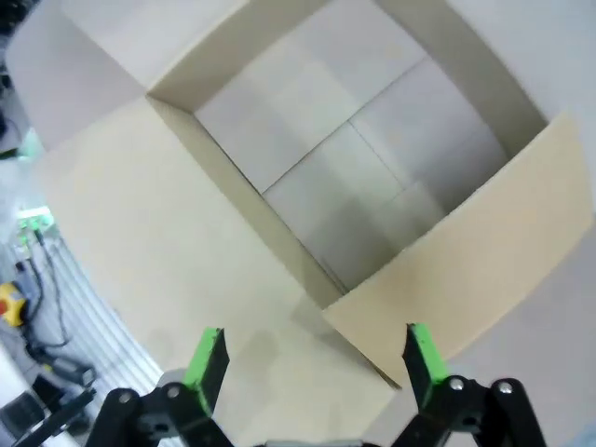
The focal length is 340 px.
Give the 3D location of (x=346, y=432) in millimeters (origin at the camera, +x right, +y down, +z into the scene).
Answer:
(38, 158, 232)

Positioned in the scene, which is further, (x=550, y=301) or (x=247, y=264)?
(x=550, y=301)

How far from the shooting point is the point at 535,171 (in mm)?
191

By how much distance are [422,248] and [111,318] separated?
591mm

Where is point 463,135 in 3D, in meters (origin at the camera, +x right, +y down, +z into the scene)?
(0.177, -0.105, 0.323)

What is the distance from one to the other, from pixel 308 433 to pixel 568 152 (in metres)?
0.287

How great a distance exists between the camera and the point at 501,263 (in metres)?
0.218

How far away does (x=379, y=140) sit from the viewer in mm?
336

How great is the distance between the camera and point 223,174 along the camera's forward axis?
29.4 cm

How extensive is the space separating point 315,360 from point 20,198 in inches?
22.61

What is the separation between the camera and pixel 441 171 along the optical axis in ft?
1.086

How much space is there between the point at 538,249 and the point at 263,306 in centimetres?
22.1

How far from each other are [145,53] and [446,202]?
330mm

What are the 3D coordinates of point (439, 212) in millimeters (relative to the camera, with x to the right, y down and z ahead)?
(149, -21, 336)

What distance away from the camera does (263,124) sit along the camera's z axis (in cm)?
34.7

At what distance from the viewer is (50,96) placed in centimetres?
37.9

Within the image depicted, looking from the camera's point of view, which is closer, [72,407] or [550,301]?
[550,301]

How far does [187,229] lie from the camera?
0.783 ft

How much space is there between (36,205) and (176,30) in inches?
18.68

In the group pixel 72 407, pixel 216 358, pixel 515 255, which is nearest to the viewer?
pixel 216 358

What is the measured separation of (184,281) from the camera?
224 mm

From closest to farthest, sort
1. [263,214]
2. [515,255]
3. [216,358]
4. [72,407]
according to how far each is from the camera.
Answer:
1. [216,358]
2. [515,255]
3. [263,214]
4. [72,407]

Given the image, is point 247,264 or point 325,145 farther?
point 325,145
